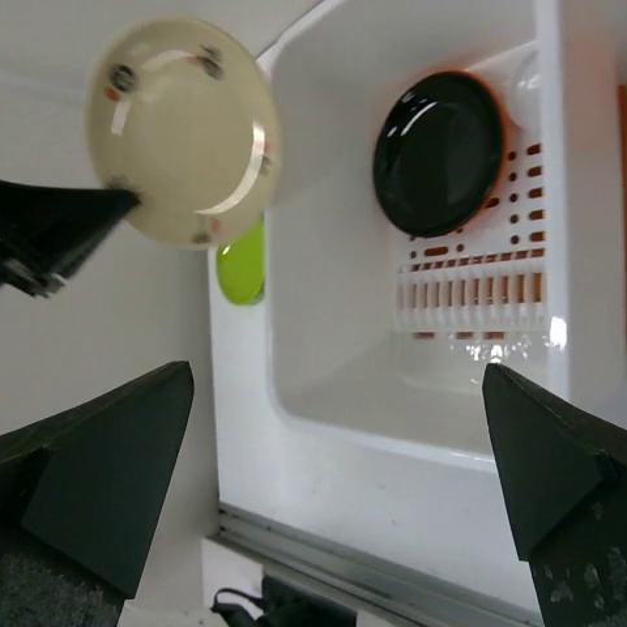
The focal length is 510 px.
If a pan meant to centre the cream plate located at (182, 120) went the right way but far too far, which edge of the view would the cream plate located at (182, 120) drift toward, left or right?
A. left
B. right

B

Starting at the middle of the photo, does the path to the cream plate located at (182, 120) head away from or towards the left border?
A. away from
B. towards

B

